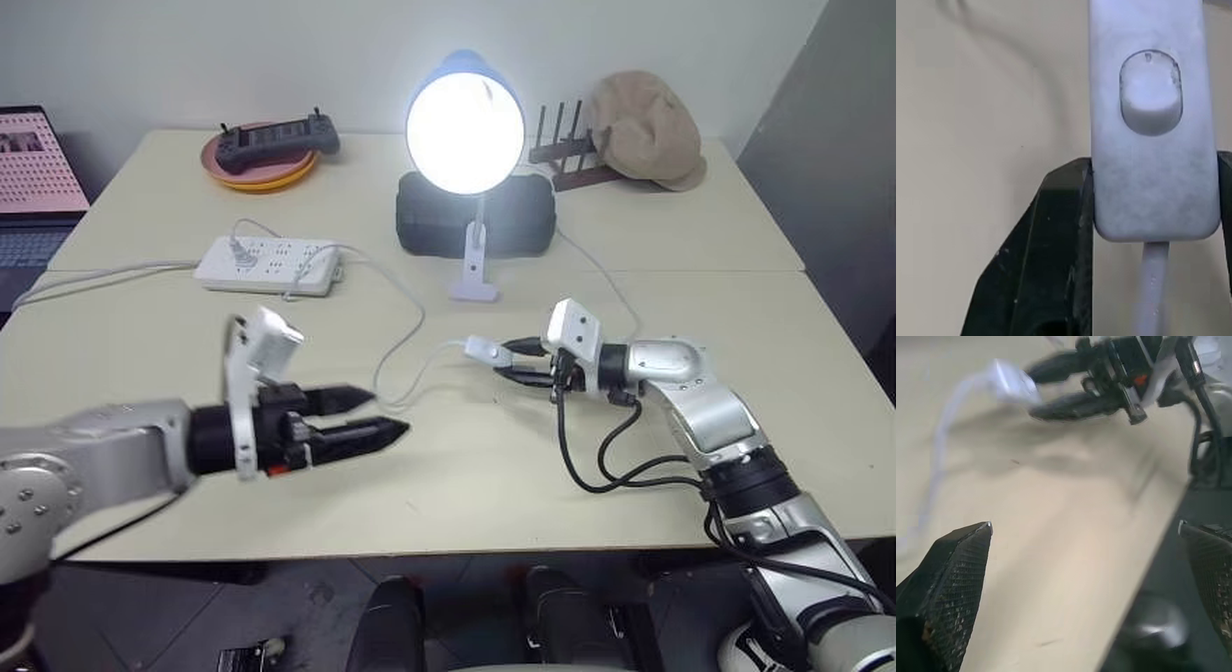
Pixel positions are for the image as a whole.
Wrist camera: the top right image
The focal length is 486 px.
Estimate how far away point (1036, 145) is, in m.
0.164
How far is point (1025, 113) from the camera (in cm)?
17.1
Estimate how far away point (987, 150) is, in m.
0.160
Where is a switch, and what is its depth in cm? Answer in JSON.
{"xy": [1145, 118], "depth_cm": 9.1}
